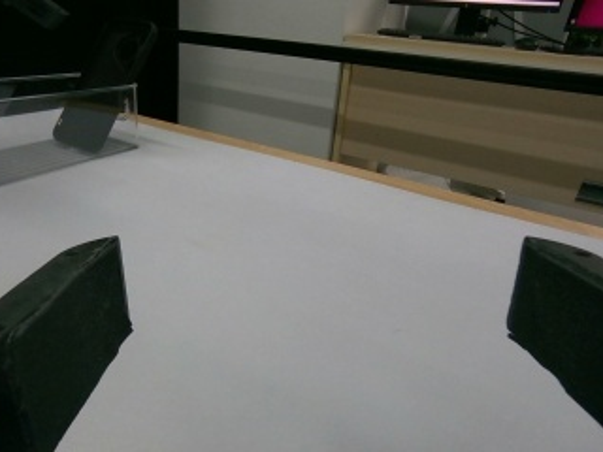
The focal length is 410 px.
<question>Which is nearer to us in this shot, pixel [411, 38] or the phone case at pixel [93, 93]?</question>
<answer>the phone case at pixel [93, 93]</answer>
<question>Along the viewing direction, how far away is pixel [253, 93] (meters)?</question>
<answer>about 1.63 m</answer>
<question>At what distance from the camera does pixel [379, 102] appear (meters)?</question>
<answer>about 1.45 m</answer>
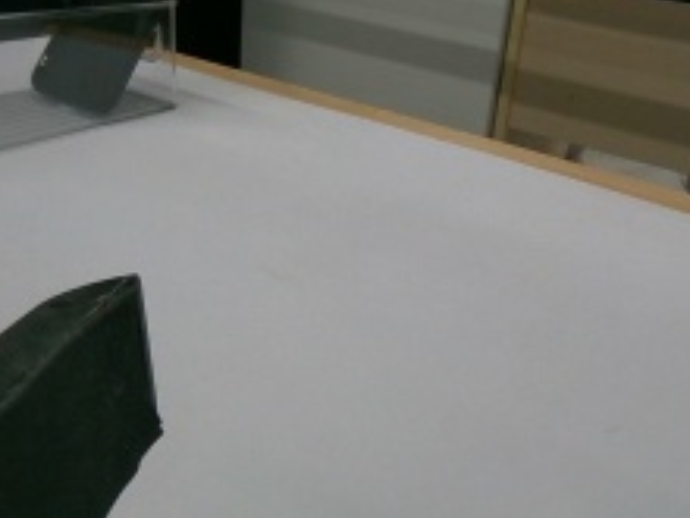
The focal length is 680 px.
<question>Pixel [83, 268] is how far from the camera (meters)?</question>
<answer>about 0.30 m</answer>
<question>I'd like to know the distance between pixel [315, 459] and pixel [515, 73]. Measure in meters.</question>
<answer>about 1.42 m</answer>
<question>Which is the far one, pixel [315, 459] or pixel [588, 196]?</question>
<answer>pixel [588, 196]</answer>
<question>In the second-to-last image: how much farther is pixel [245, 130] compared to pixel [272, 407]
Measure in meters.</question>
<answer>about 1.53 m</answer>
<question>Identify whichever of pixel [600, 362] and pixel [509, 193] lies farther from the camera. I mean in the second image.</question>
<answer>pixel [509, 193]</answer>
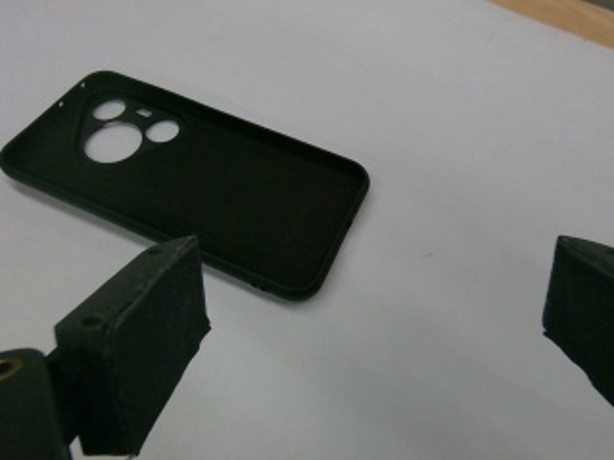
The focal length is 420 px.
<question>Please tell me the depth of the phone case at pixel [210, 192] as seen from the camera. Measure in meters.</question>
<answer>about 0.21 m</answer>
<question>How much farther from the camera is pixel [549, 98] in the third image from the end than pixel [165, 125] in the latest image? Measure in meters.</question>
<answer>0.97 m</answer>
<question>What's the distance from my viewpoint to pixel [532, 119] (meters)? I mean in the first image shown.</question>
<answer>about 1.25 m</answer>
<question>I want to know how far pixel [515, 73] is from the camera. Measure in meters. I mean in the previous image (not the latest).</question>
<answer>about 1.49 m</answer>
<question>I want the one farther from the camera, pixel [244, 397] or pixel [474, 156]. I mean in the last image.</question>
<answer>pixel [474, 156]</answer>
